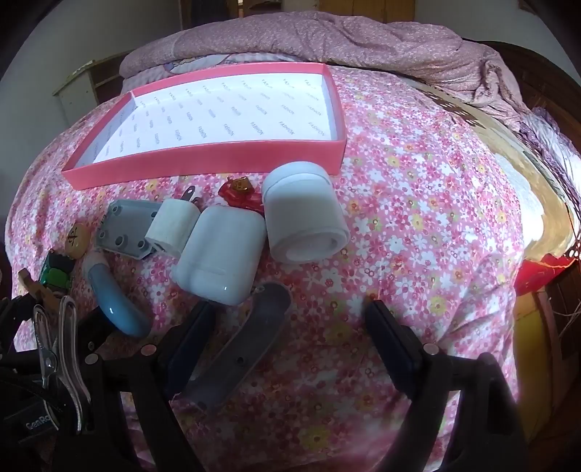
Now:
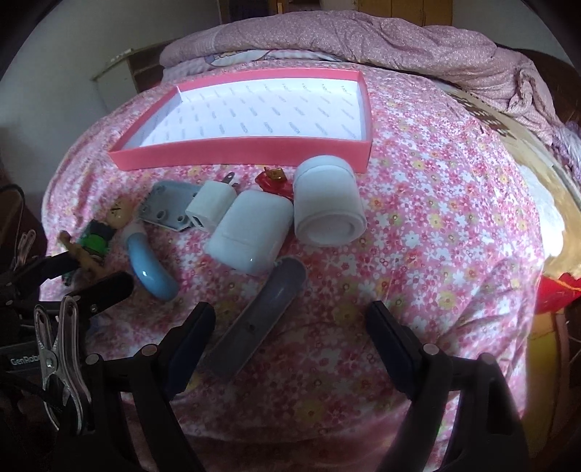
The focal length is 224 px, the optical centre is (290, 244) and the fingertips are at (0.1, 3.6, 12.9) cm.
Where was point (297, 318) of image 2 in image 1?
[287, 345]
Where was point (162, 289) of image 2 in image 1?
[134, 327]
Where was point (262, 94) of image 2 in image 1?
[220, 93]
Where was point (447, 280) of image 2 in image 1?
[434, 285]
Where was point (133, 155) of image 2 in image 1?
[87, 172]
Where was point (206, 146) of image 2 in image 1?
[163, 156]
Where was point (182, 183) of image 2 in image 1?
[139, 201]
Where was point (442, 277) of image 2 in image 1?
[430, 282]
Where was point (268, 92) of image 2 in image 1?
[227, 90]
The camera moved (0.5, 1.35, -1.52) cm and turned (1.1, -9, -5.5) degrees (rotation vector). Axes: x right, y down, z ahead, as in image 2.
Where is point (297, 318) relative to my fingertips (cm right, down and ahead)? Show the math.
Match in image 1: (287, 345)
Lens distortion: too large to triangulate
Depth by eye ~ 12.4 cm
Right of the camera ~ 0.4 cm
Down from the camera ~ 4.3 cm
Offset = (right, down, depth) - fingertips = (0.4, 4.3, 12.4) - (0.1, 3.6, 12.9) = (0.3, 0.7, -0.5) cm
Would the fingertips close on that exact spot? yes
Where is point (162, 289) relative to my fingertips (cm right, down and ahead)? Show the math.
Match in image 1: (134, 327)
Lens distortion: too large to triangulate
Depth by eye ~ 12.4 cm
Right of the camera ~ -8.1 cm
Down from the camera ~ 2.9 cm
Offset = (right, down, depth) - fingertips = (-8.1, 2.9, 12.4) - (0.1, 3.6, 12.9) = (-8.2, -0.7, -0.5) cm
Would the fingertips close on that exact spot? no
